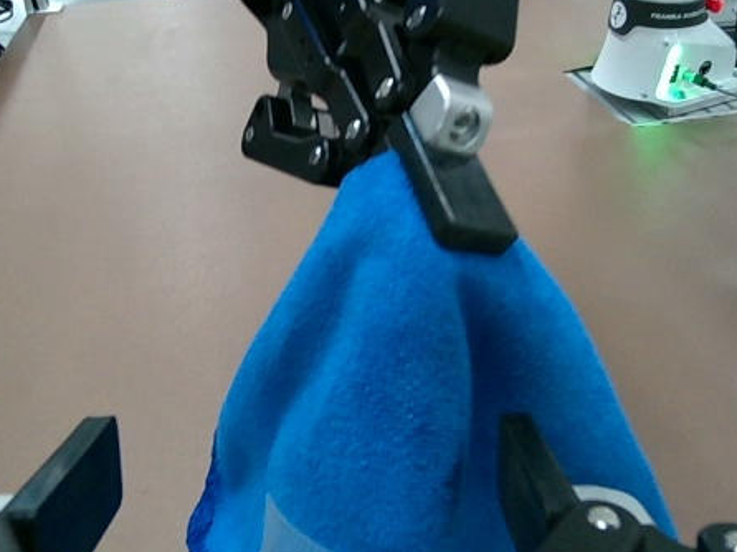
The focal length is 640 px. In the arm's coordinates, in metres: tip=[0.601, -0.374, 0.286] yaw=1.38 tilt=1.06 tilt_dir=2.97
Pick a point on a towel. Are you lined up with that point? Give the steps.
Towel: pixel (392, 352)
Where the gripper would land if lowered vertically: (311, 427)
Error right in the image: about 0.021 m
Error up in the image: about -0.001 m
Image right, in the arm's axes = (cos(yaw), sin(yaw)) = (cos(1.38), sin(1.38)) = (0.190, 0.982)
Image up, in the arm's axes = (-sin(yaw), cos(yaw)) = (-0.982, 0.190)
Move = error right * image right + error up * image up = 0.021 * (0.190, 0.982) + (-0.001) * (-0.982, 0.190) = (0.005, 0.020) m
Goal = tip + move = (0.601, -0.374) + (0.005, 0.020) = (0.606, -0.354) m
Distance to move = sqrt(0.005^2 + 0.020^2) = 0.021 m
Lined up (within 0.02 m)? 0.021 >= 0.02, so no
